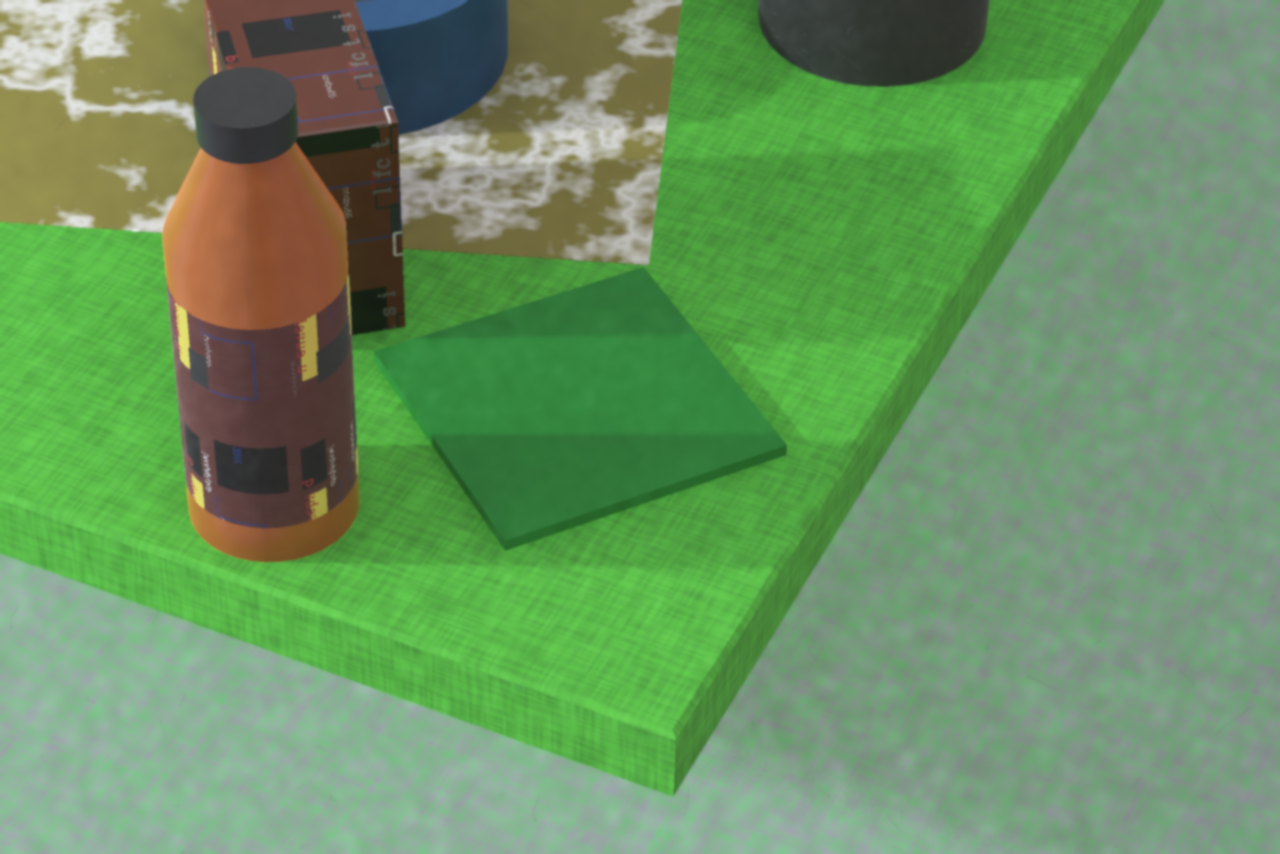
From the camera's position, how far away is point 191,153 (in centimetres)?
123.9

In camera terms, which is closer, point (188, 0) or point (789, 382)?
point (789, 382)

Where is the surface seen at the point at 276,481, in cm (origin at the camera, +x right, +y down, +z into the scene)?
(-11.3, 1.7, 105.9)

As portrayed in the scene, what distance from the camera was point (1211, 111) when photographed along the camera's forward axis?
7.502ft

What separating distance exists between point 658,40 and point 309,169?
1.017ft

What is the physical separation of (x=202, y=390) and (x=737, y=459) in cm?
18.3

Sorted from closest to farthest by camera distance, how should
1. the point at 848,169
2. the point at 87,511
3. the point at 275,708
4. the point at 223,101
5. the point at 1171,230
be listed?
the point at 223,101
the point at 87,511
the point at 848,169
the point at 275,708
the point at 1171,230

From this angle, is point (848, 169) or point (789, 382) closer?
point (789, 382)

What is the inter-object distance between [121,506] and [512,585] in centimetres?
13.2

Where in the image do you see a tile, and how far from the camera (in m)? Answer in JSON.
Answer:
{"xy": [577, 407], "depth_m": 1.133}

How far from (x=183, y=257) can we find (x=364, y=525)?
0.415 ft

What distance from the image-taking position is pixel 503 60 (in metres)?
1.277

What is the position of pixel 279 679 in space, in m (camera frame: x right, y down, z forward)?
(-0.199, 0.139, 1.880)

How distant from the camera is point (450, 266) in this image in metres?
1.194

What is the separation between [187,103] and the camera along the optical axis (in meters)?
1.261

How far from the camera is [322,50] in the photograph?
1137 mm

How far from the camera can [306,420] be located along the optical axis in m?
1.047

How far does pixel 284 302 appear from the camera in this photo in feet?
3.324
